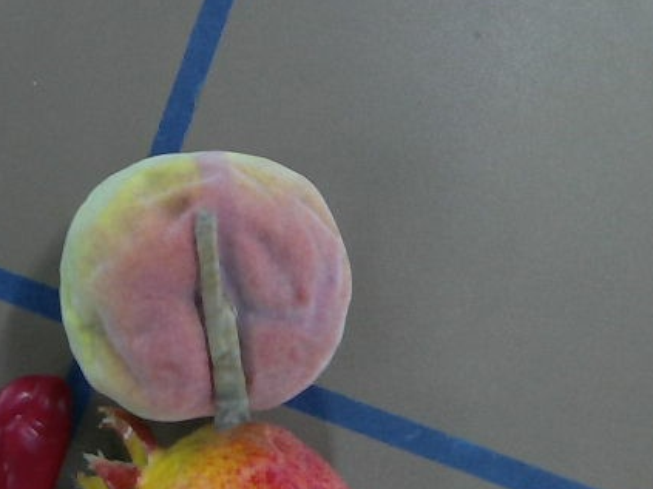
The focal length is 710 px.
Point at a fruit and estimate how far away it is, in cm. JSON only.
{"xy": [130, 289], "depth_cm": 17.6}
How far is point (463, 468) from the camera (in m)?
0.24
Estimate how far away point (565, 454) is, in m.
0.24
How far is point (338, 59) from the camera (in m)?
0.25
